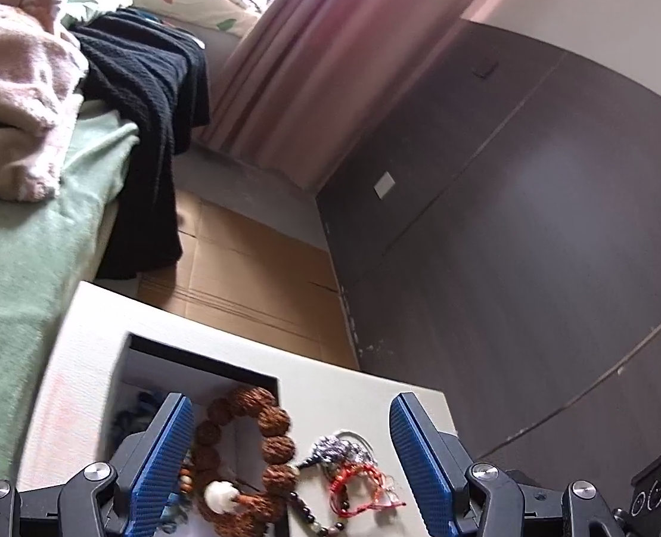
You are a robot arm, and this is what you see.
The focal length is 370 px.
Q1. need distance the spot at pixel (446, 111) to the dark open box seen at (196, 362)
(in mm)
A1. 1277

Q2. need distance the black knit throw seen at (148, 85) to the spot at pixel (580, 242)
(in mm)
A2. 888

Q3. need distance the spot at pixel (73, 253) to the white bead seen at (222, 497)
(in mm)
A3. 246

